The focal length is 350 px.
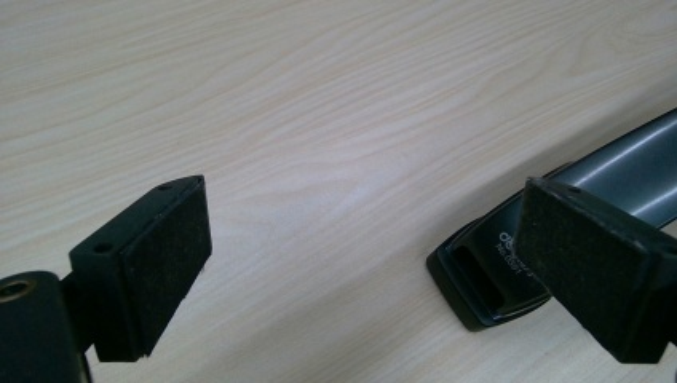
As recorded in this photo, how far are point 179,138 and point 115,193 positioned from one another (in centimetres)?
5.1

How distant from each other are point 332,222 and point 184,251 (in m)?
0.12

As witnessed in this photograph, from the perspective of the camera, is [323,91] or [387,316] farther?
[323,91]

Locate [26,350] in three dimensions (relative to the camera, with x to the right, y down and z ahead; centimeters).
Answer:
(-4.5, 2.3, 5.0)

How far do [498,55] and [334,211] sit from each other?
194 mm

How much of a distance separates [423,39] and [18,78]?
0.30 metres

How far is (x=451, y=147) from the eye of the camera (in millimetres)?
232

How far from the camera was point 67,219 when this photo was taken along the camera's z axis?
0.641 feet

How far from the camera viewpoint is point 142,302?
0.07 metres

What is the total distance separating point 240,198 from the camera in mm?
207

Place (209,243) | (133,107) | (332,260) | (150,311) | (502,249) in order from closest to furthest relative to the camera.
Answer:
(150,311)
(209,243)
(502,249)
(332,260)
(133,107)

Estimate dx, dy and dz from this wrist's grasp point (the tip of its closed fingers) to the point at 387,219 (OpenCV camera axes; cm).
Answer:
(1.9, 1.4, 9.4)

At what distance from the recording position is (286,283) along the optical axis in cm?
18.5

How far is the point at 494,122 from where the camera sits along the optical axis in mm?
245

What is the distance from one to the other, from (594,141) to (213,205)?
26.0 centimetres

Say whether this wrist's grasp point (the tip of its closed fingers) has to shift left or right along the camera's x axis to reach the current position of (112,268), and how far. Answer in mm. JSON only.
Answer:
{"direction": "left", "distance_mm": 50}

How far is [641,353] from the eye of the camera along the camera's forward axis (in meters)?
0.07

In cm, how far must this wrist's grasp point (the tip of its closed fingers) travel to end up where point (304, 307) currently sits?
9.3

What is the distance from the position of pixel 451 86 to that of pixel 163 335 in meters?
0.24

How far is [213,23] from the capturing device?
0.28 meters

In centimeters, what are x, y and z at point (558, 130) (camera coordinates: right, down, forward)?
(15.6, -4.4, 24.4)

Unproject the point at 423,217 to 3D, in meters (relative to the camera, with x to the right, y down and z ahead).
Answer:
(0.051, 0.015, 0.207)

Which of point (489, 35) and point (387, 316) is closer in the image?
point (387, 316)

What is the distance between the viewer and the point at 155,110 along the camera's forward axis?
23.5 centimetres

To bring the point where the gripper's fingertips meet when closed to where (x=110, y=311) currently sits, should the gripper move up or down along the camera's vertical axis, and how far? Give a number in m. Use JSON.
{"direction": "down", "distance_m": 0.021}

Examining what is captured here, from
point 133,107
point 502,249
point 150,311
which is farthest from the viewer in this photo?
point 133,107

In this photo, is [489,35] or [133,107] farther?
[489,35]
